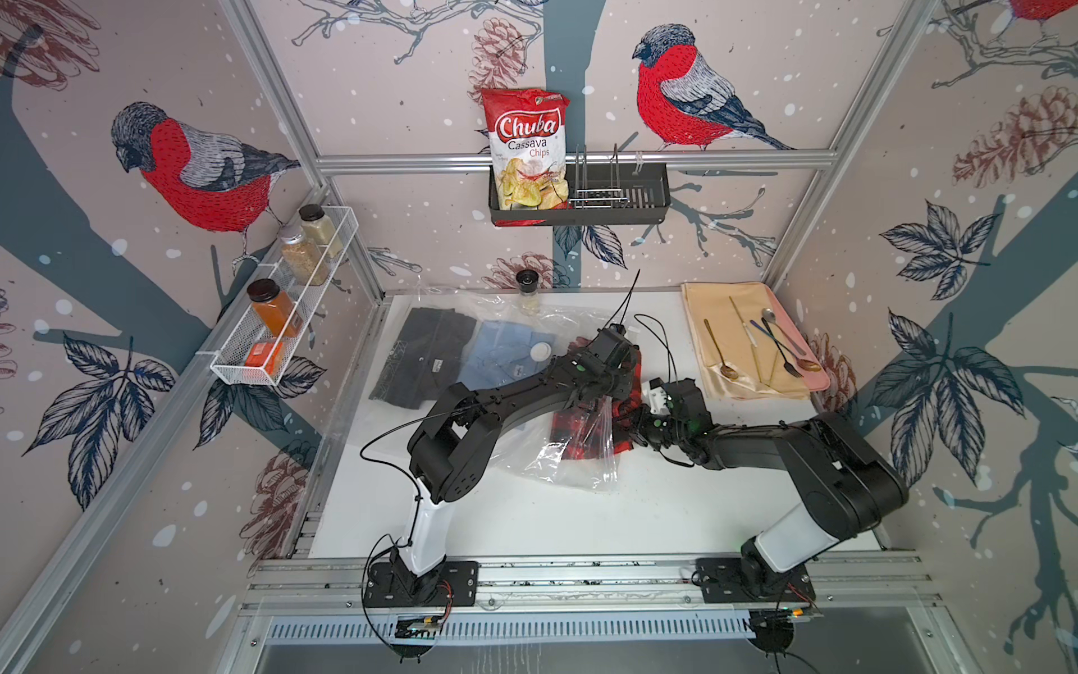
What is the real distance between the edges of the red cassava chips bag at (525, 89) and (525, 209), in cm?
23.3
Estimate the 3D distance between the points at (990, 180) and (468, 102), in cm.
93.3
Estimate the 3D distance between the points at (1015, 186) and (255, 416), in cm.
132.2
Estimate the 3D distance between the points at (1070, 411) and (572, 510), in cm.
75.9
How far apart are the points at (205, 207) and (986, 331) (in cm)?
128.0
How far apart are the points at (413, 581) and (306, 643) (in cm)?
27.4
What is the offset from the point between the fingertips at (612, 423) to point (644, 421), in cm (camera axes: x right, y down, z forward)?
5.2, -2.6, -8.9
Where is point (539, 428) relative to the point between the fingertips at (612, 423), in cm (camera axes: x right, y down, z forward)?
-16.6, 1.8, 2.7
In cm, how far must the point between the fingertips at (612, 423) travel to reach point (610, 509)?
17.8
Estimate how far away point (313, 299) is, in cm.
79.7
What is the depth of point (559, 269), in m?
1.244
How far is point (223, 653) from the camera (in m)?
0.692
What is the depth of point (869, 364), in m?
0.855
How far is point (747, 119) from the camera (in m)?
0.921
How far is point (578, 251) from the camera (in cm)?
121.0
